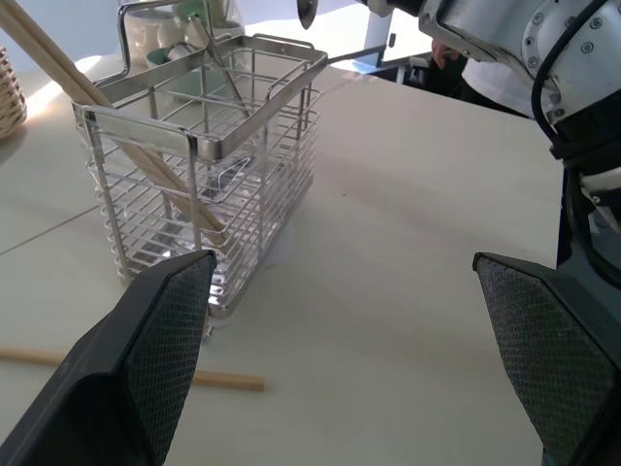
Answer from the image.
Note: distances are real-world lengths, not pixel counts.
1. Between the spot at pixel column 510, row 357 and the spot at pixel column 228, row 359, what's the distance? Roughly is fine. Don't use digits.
nineteen centimetres
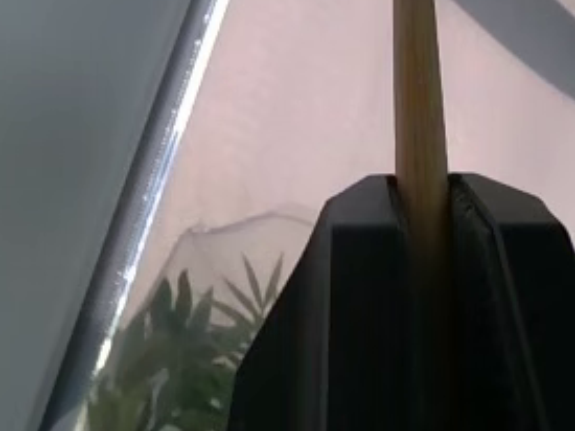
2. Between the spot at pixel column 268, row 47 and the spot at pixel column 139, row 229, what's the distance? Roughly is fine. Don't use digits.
twenty-nine centimetres
